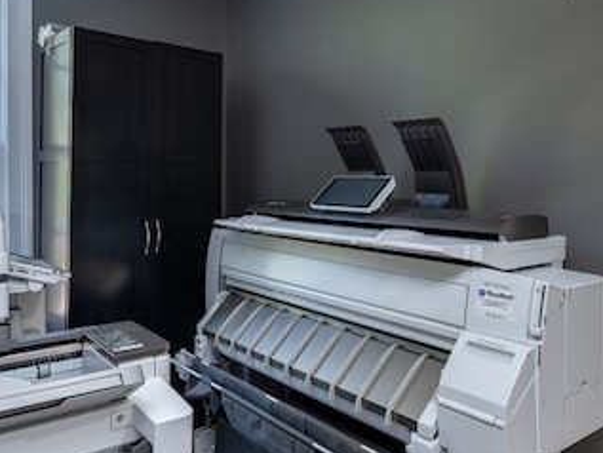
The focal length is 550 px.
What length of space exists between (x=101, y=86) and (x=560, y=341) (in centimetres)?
222

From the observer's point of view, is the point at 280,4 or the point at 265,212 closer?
the point at 265,212

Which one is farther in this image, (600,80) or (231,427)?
(231,427)

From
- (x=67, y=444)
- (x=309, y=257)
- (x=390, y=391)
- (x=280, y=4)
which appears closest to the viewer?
(x=67, y=444)

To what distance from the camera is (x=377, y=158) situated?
7.94 feet

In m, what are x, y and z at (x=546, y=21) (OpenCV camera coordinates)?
(0.89, -0.75, 2.08)

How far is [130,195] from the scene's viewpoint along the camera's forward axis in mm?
2759

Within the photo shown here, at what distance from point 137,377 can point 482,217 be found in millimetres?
1202

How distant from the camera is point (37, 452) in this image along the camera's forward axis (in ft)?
3.31

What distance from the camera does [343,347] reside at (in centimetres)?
206

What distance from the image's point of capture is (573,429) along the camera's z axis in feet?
5.60

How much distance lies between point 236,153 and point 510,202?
1.90m

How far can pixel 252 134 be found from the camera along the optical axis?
3.48 m

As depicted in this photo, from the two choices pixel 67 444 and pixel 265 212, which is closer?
pixel 67 444

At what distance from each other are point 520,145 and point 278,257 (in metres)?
1.04

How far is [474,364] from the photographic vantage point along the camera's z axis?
62.5 inches

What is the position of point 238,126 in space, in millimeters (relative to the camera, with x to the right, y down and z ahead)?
(-429, -666, 3577)

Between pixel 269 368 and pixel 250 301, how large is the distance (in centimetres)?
42

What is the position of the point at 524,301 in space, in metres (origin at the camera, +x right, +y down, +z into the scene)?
(0.59, 0.20, 1.57)

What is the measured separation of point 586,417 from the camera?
1758 millimetres

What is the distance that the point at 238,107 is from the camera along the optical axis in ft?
11.7

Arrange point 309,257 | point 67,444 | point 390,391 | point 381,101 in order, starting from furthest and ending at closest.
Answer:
point 381,101 > point 309,257 > point 390,391 > point 67,444

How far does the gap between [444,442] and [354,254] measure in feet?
2.22
